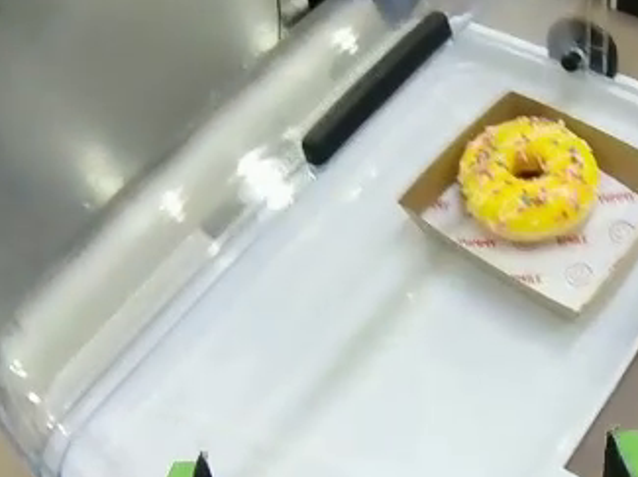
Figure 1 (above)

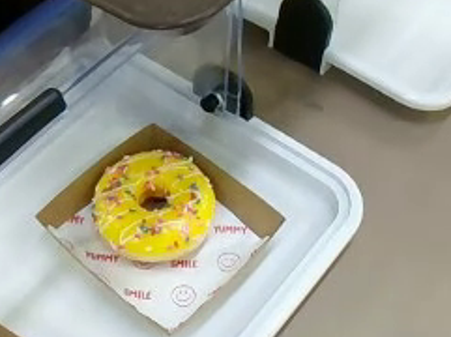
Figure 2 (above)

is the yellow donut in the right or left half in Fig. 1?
right

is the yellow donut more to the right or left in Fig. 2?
left

